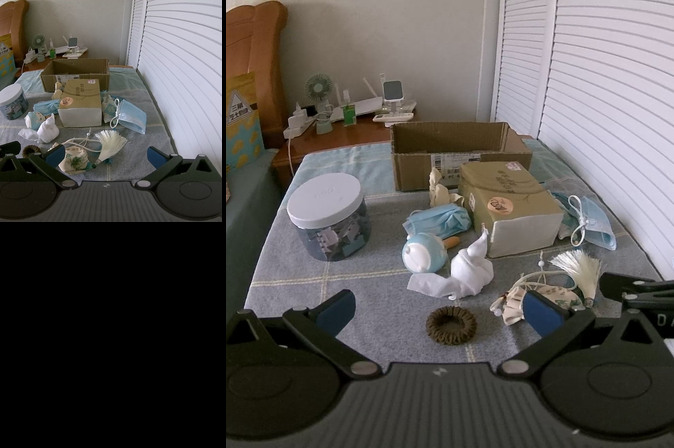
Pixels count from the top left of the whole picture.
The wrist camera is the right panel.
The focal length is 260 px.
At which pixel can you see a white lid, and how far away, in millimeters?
(329, 213), 254 millimeters

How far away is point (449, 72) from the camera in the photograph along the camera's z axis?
3.060 ft

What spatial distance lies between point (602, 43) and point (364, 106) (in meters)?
0.808

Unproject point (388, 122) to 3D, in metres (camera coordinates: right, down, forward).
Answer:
(-0.201, -0.337, 0.790)

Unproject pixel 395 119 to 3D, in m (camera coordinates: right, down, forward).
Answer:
(-0.179, -0.346, 0.786)

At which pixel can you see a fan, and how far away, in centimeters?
(319, 90), 67.8 centimeters

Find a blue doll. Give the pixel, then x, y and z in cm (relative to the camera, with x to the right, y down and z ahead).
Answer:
(424, 252), at (-2.6, 2.8, 25.7)

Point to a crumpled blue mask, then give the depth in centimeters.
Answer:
(439,221), 31.4 centimeters

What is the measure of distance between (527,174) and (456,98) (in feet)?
2.697

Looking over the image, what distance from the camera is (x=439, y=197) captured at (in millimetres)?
356

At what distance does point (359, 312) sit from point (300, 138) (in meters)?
0.753

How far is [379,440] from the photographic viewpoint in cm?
3.4

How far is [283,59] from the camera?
70.4 cm

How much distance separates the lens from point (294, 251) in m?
0.300

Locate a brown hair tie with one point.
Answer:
(451, 325)

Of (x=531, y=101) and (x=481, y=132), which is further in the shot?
(x=531, y=101)

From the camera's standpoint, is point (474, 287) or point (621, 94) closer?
point (474, 287)

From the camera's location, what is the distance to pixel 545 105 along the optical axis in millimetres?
577

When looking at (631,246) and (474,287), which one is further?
(631,246)

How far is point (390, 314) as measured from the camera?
245 mm

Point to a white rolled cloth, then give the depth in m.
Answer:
(470, 270), 0.251 m

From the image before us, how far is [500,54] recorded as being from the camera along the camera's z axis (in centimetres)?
84.7

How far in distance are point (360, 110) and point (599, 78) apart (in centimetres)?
78.3
